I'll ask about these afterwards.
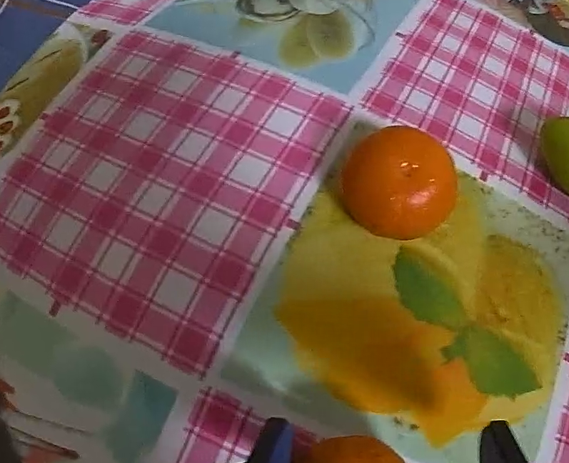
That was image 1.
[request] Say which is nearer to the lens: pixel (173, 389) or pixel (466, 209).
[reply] Pixel (173, 389) is in front.
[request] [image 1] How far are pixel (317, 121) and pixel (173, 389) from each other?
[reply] I get 11.5 cm.
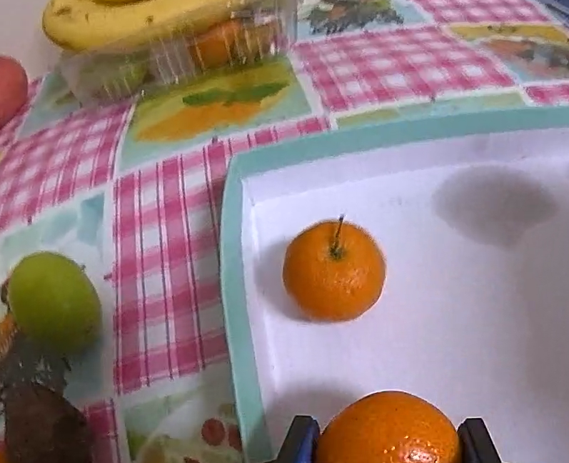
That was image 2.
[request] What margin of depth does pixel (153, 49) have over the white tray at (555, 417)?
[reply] I'd say 15.2 cm.
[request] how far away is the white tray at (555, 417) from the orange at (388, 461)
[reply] I get 7.7 cm.
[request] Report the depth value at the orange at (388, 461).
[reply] Roughly 8.8 cm.
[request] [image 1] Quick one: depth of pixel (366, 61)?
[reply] About 19.6 cm from the camera.
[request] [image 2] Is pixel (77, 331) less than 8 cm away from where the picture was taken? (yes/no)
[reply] No.
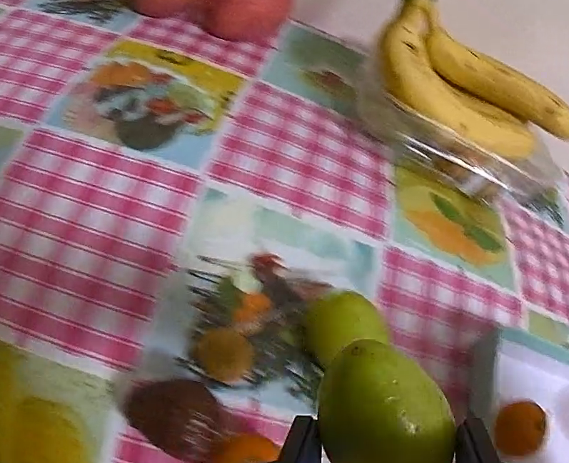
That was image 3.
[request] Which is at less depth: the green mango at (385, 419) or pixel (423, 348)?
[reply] That would be the green mango at (385, 419).
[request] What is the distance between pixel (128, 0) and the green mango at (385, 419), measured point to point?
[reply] My estimate is 40.6 cm.
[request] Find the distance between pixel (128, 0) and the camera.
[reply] I'd say 35.0 cm.
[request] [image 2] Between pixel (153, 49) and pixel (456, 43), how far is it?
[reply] That's roughly 21.5 cm.
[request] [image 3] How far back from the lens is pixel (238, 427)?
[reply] Around 19.4 cm.
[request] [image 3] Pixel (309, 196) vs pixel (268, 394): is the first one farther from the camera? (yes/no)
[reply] Yes.
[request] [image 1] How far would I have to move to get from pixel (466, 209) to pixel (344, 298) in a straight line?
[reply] I get 6.3 cm.
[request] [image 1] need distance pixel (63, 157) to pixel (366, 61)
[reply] I'd say 14.0 cm.
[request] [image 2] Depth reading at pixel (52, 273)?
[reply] 16.6 cm.
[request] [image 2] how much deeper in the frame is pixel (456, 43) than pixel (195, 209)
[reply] 7.9 cm, approximately.
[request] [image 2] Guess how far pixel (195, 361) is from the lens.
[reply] The camera is 16.4 cm from pixel (195, 361).
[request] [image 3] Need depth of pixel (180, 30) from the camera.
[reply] Approximately 35.9 cm.
